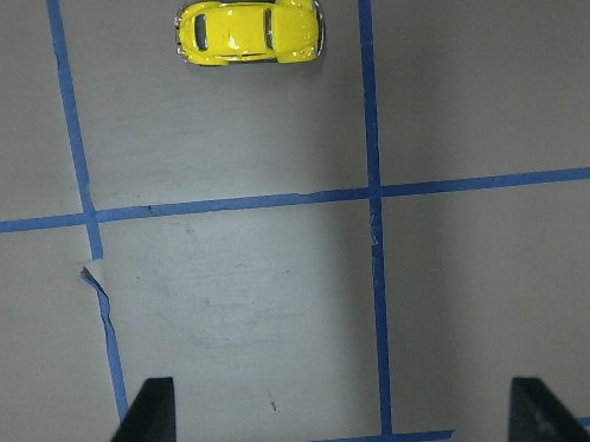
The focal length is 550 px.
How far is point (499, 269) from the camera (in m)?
0.484
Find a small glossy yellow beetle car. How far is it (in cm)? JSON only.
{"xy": [281, 31], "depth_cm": 40.7}
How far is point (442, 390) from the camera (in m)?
0.510
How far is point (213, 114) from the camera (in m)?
0.450
